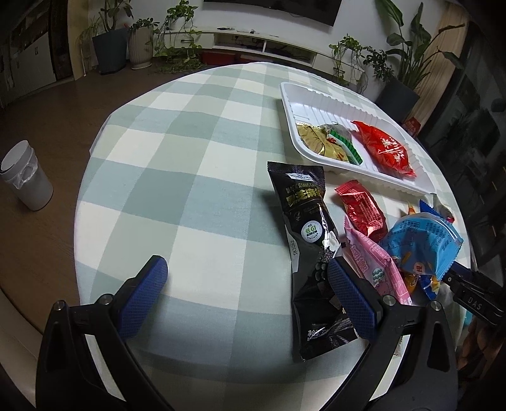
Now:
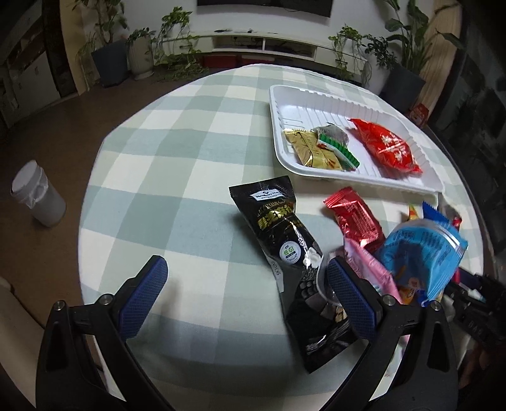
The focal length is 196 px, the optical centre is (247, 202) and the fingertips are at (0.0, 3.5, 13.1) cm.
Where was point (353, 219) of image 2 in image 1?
[360, 208]
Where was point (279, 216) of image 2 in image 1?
[308, 196]
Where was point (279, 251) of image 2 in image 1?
[301, 229]
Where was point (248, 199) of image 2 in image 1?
[283, 176]
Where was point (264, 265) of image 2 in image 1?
[281, 244]
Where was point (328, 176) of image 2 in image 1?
[341, 167]
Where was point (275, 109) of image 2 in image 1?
[287, 102]
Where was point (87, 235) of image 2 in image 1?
[86, 208]
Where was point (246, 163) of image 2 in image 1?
[259, 149]
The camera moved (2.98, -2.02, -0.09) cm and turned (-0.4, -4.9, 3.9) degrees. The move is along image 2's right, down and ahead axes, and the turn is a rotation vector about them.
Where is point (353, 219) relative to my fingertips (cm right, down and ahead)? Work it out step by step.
Same point in image 1: (360, 208)
Lens distortion: too large to triangulate
Depth by eye ≈ 17.1 cm
Right of the camera ≈ 10.3 cm
Down from the camera ≈ 1.6 cm
From the fingertips = (right, down, depth) − fingertips = (10.3, 1.6, 17.1) − (0.0, 3.5, 13.1) = (10.3, -1.9, 4.0) cm
Would closing now pinch that exact spot? no
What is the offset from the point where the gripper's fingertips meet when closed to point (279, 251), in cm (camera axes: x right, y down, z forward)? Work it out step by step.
Same point in image 1: (301, 229)
Lens distortion: small
Without the rotation = (301, 229) rotated by (0.4, 4.9, -3.9) degrees = (321, 224)
Parallax in x = 321 − 279 = 42 px
Pixels from centre = 321 − 247 = 74 px
Depth = (focal length × move right − pixels from centre × move ahead) ÷ parallax = (196 × 2.98 − 74 × (-0.09)) ÷ 42 = (584.08 − (-6.66)) ÷ 42 = 590.74 ÷ 42 = 14.1 cm
Right of the camera = (x − centre x) × depth ÷ focal length = (279 − 247) × 14.1 ÷ 196 = 2.3 cm
Down from the camera = (y − centre y) × depth ÷ focal length = (251 − 202) × 14.1 ÷ 196 = 3.5 cm
From the fingertips = (right, down, depth) − fingertips = (2.3, 3.5, 14.1) − (0.0, 3.5, 13.1) = (2.3, 0.0, 1.0) cm
Would closing now pinch that exact spot? maybe
